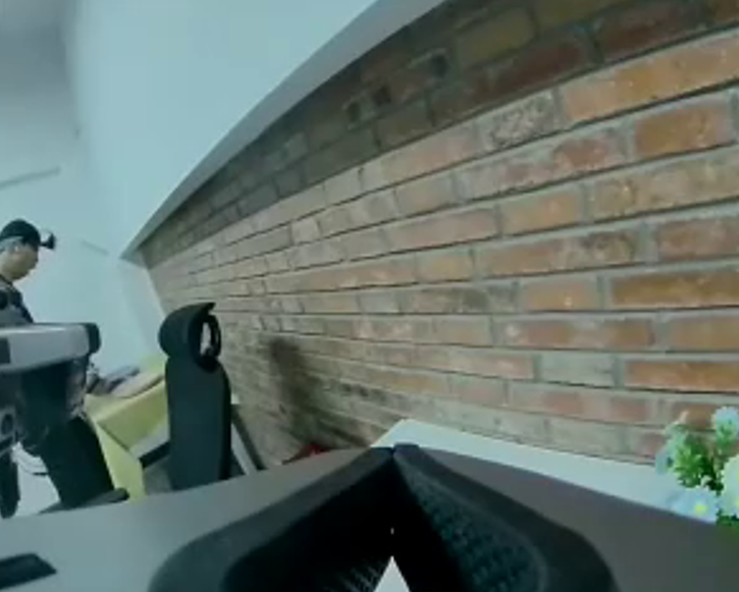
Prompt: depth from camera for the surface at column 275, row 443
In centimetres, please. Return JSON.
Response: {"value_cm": 167.5}

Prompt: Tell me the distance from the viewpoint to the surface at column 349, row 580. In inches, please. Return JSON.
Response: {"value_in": 3.3}

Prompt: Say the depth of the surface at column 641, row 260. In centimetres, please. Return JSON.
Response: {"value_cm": 39.0}

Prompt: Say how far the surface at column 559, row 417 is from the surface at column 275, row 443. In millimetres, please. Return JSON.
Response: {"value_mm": 1412}

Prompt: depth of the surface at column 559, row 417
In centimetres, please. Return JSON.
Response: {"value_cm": 55.6}

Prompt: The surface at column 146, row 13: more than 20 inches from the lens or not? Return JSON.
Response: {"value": true}

